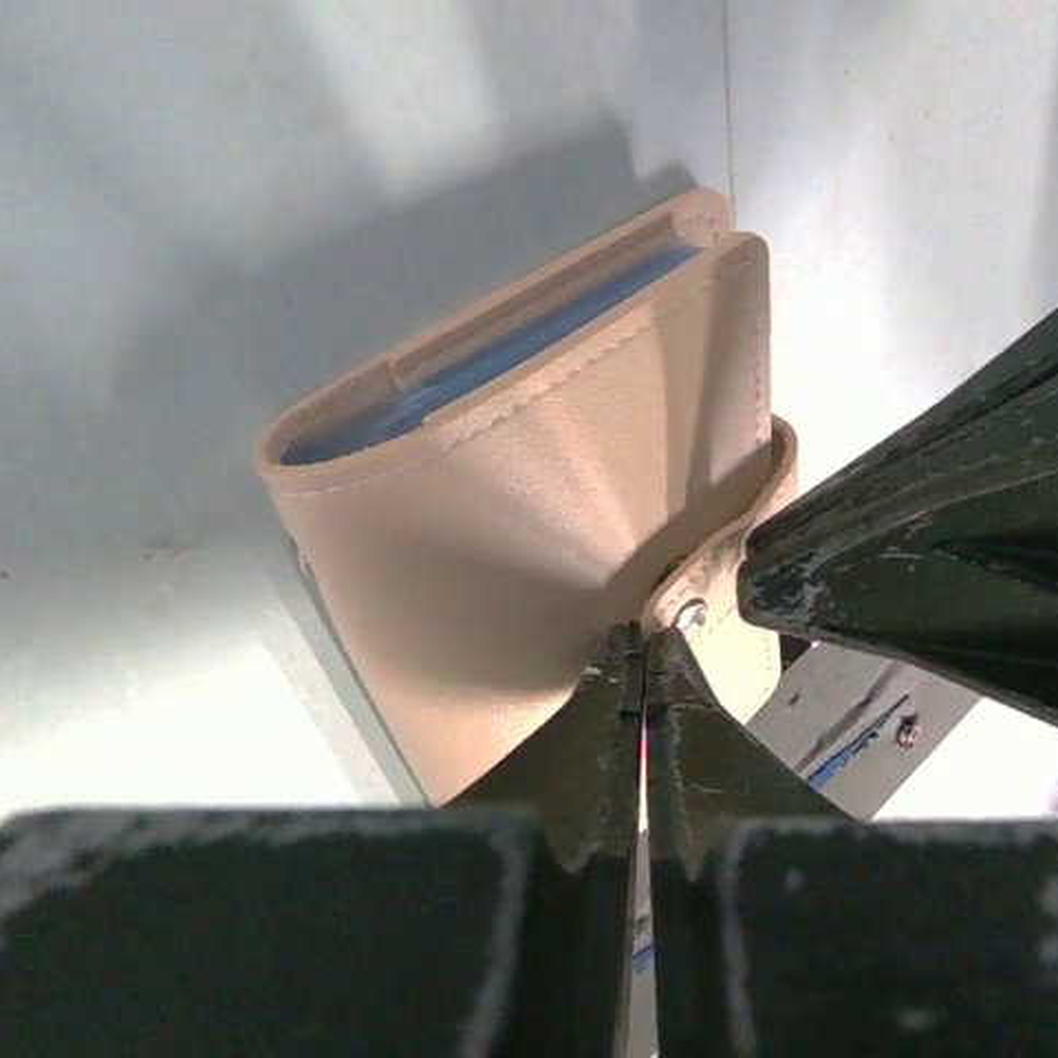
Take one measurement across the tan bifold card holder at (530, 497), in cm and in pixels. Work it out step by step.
Real size: about 7.5 cm
Edge pixels: (341, 642), (781, 423)
Size in pixels = sqrt((781 - 341)^2 + (642 - 423)^2) = 491 px
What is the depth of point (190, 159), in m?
0.093
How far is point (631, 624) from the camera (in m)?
0.146
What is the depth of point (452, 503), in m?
0.115
